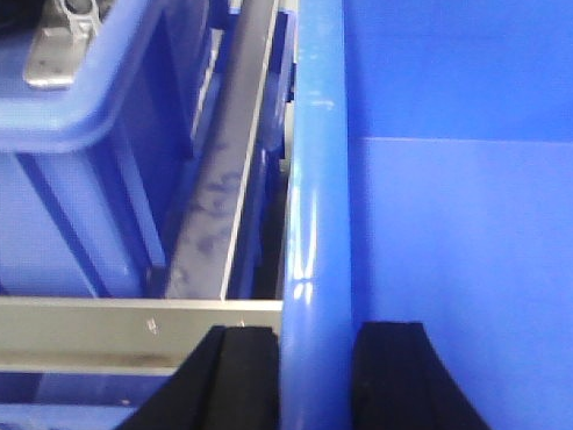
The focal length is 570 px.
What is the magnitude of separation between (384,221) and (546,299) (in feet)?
0.319

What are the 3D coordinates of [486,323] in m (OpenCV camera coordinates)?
(0.102, 0.056, 0.294)

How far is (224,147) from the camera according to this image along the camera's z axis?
0.453 meters

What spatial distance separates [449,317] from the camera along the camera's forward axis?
29.8 centimetres

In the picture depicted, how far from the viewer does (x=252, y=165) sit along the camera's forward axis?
44.8 centimetres

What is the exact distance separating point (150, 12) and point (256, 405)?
26.1 cm

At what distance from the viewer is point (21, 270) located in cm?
35.9

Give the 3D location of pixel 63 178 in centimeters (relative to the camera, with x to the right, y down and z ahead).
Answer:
(-11.3, -1.9, 29.8)

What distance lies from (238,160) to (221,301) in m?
0.121

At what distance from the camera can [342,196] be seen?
0.133 meters

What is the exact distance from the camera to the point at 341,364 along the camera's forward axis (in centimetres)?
10.7

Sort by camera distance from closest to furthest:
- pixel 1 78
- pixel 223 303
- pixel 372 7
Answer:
pixel 372 7 < pixel 223 303 < pixel 1 78

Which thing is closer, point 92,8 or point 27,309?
point 27,309

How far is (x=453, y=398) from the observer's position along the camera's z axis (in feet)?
0.285

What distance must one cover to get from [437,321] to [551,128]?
0.140 m

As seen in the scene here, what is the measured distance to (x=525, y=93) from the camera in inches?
12.44

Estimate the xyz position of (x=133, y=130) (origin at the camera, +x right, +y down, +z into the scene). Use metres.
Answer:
(-0.087, -0.048, 0.329)

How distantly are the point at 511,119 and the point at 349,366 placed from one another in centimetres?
26.7

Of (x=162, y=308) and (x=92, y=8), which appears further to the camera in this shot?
(x=92, y=8)

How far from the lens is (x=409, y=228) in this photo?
338 millimetres

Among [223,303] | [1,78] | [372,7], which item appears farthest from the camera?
[1,78]

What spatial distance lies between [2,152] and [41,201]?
0.137ft

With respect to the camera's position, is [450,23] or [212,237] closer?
[450,23]
